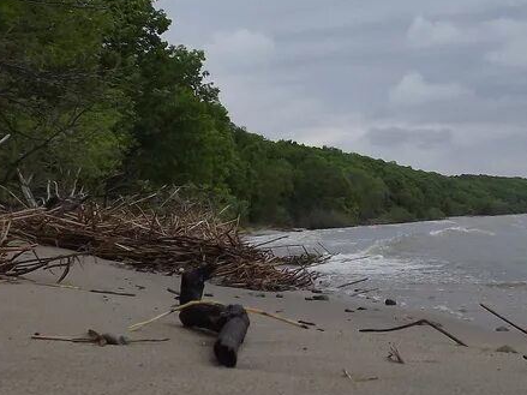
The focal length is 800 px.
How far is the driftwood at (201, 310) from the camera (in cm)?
351.6
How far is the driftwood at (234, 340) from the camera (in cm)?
294.3
